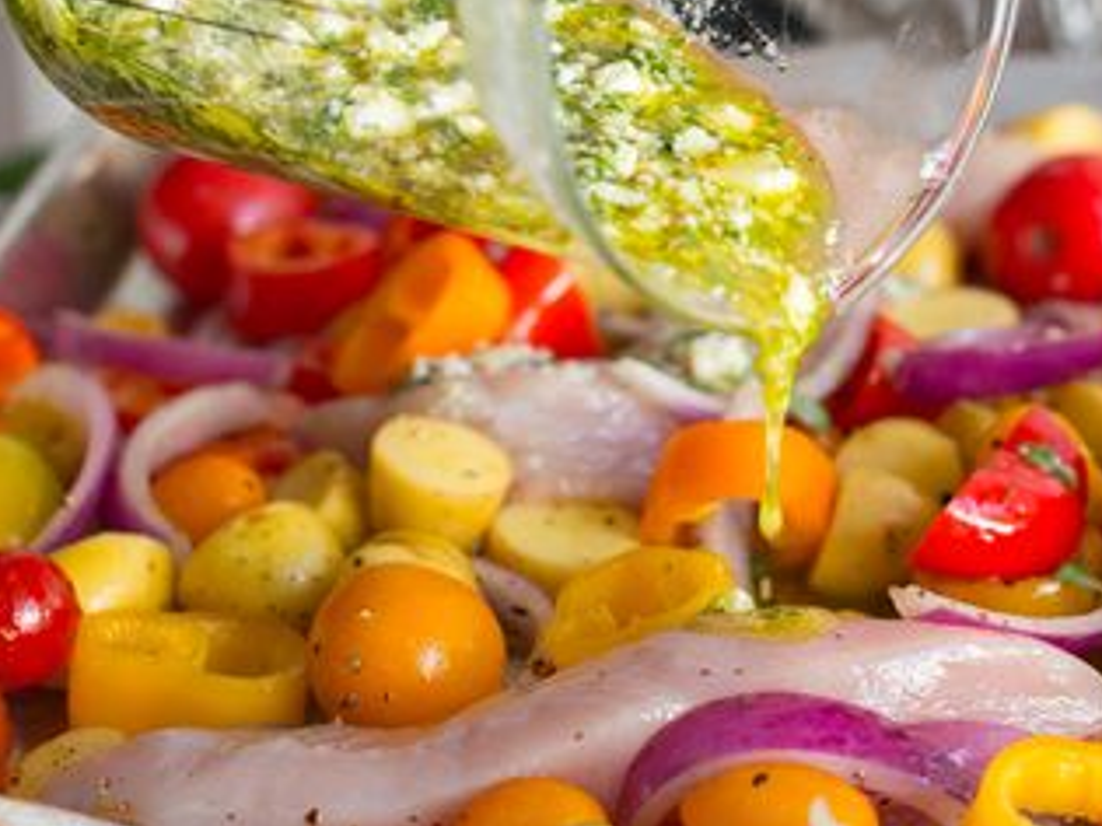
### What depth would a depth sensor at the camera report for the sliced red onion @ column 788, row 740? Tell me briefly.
66.7 centimeters.

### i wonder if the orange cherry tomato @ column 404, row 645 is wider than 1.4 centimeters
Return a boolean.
true

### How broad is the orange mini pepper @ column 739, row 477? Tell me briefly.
Just about 3.2 centimeters.

